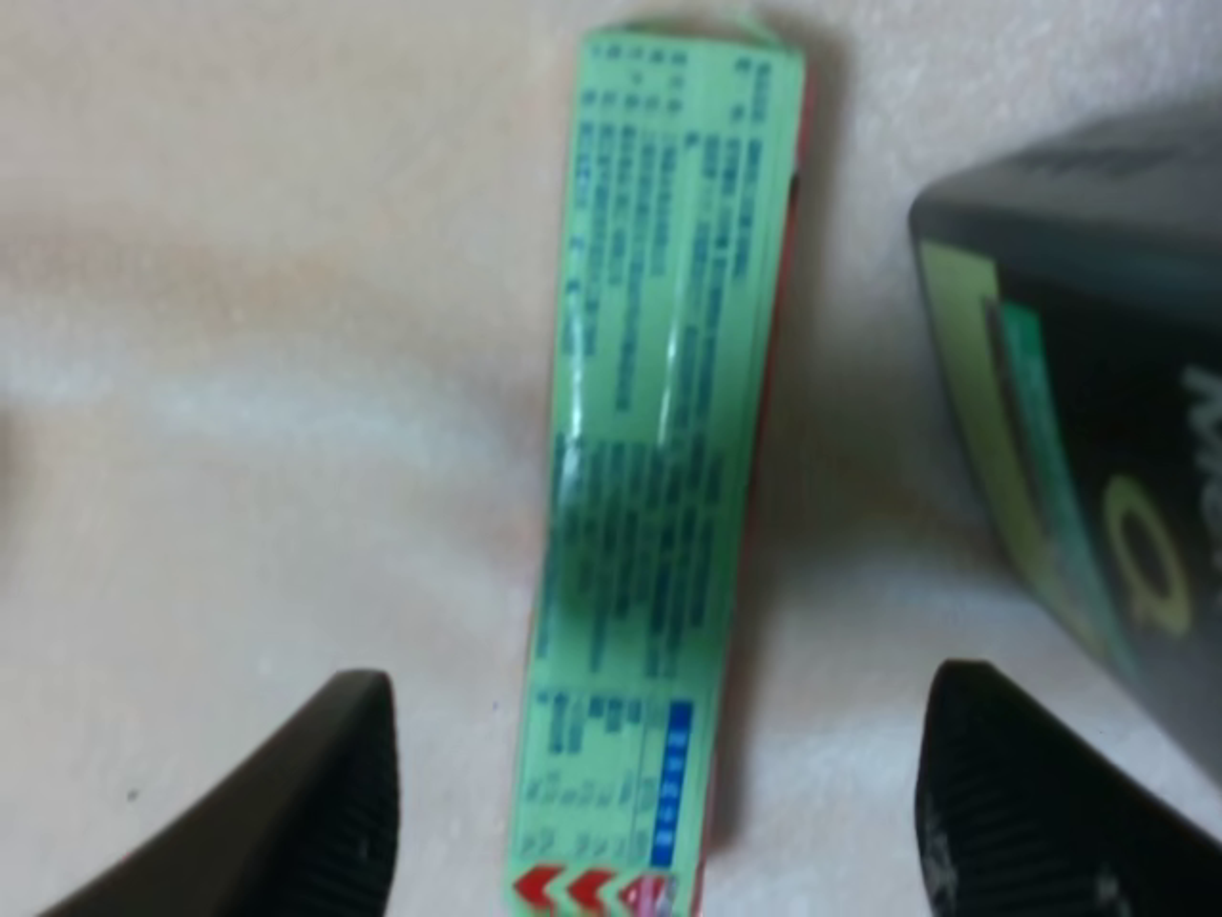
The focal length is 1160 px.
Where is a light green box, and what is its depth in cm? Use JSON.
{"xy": [667, 384], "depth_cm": 15.1}
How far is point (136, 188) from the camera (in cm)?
16.1
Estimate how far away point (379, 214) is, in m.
0.162
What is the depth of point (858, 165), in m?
0.161
